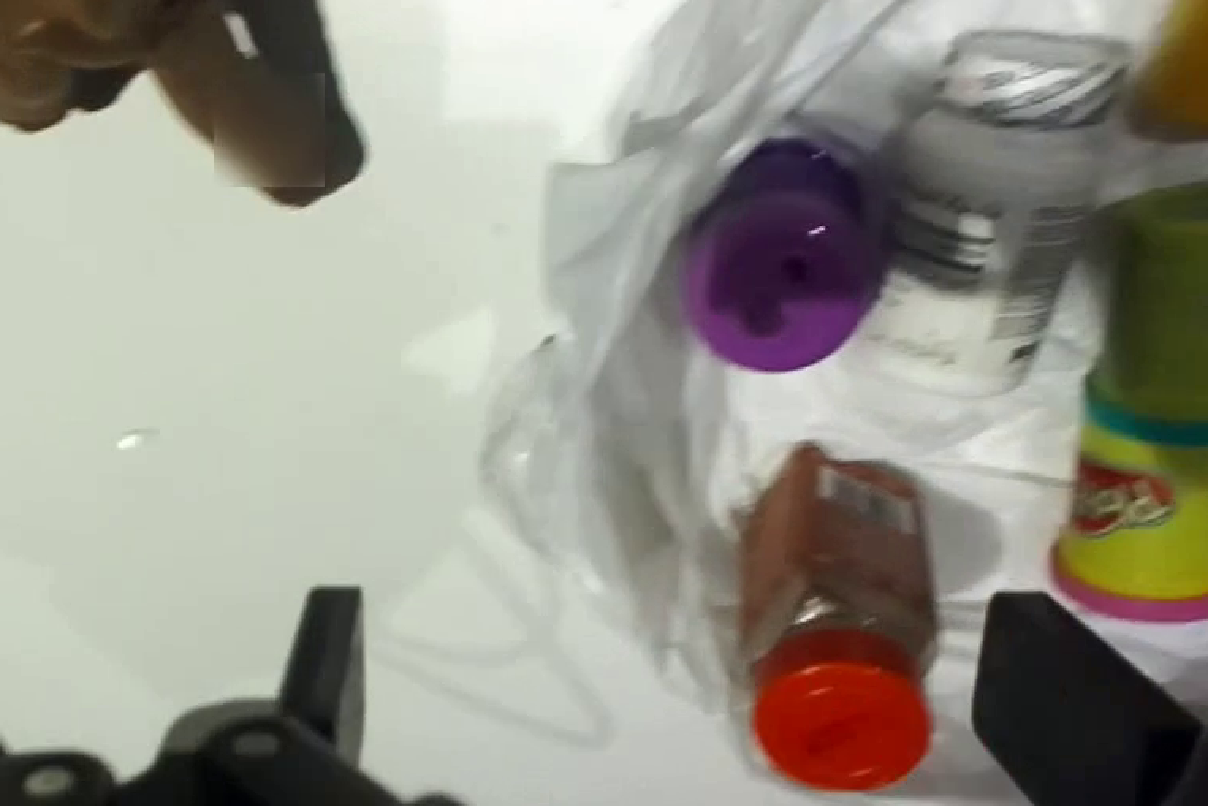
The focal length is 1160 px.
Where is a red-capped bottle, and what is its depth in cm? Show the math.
Location: (846, 613)
Opposite edges: (738, 617), (938, 617)
Apparent span = 938 - 738 = 200 px
True span ≈ 5.3 cm
Depth = focal length * true span / apparent span = 1160 * 5.3 / 200 = 30.7 cm
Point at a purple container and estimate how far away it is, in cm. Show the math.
Location: (779, 284)
Opposite edges: (710, 203), (858, 322)
Apparent span = sqrt((858 - 710)^2 + (322 - 203)^2) = 190 px
True span ≈ 4.8 cm
Depth = focal length * true span / apparent span = 1160 * 4.8 / 190 = 29.3 cm
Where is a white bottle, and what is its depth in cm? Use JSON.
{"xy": [972, 235], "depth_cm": 28.3}
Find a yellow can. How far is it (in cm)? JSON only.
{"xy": [1158, 521], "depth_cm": 31.4}
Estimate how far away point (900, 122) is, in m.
0.309
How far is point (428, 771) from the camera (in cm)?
50.3
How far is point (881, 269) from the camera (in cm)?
30.5
